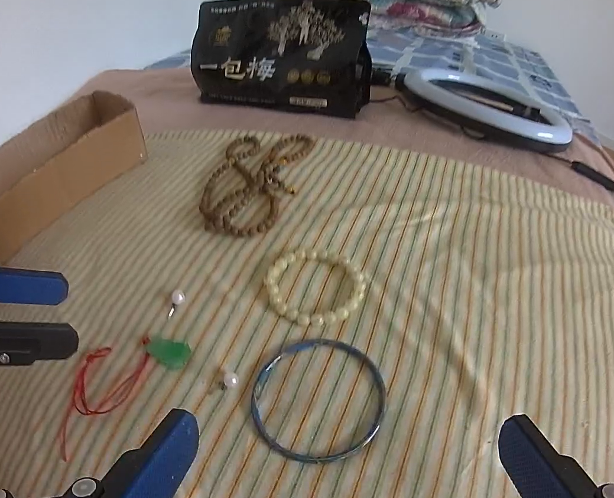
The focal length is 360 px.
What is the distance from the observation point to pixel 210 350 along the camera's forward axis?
0.651ft

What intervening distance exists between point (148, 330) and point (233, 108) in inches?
13.30

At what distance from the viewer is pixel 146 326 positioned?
0.211 metres

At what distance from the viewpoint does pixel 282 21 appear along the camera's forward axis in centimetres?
38.0

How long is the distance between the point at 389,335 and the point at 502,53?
1162mm

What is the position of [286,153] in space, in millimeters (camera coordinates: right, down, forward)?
(-21, -94, 346)

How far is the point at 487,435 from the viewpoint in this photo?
6.03 inches

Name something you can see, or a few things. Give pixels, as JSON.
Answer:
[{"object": "dark bangle", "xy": [319, 399]}]

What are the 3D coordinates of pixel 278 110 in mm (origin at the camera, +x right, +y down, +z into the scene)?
(-38, -176, 438)

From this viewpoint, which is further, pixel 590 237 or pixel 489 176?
pixel 489 176

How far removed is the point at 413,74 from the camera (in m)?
0.456

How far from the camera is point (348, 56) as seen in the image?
1.205 ft

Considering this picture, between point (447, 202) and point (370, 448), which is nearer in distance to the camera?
point (370, 448)

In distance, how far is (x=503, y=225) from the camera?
266 millimetres

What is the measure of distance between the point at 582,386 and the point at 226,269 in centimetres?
24.5

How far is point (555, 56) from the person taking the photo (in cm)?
110.8

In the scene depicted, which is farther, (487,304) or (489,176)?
(489,176)

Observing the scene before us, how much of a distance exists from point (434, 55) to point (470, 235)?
700mm
